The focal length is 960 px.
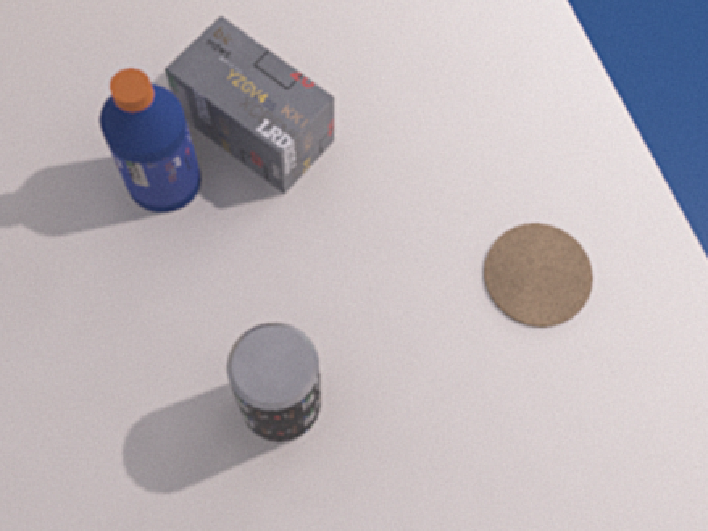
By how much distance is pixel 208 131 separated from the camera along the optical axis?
0.891 meters

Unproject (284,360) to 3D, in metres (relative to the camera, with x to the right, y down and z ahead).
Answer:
(-0.050, 0.069, 0.702)

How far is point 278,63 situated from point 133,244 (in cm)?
20.2

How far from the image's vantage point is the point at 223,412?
811mm

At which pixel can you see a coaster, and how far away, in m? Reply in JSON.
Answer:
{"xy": [537, 275], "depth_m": 0.859}

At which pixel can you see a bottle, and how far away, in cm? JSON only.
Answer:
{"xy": [150, 142], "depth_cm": 77.2}

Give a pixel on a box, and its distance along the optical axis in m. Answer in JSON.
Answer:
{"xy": [252, 104], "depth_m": 0.831}

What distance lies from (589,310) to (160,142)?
0.394 m

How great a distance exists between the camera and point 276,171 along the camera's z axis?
855 mm

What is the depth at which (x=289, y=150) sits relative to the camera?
2.715 ft

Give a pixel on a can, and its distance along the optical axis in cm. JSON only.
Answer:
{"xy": [276, 381], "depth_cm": 69.6}

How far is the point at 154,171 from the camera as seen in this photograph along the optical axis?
805 mm

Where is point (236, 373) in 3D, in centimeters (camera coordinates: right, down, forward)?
(-8.4, 7.8, 69.8)

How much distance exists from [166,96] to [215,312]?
0.611 feet

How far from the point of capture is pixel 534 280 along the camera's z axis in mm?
857

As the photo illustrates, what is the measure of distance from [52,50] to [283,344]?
412 millimetres

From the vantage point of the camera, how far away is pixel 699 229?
1.584 meters

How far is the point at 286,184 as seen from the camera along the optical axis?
2.864 ft
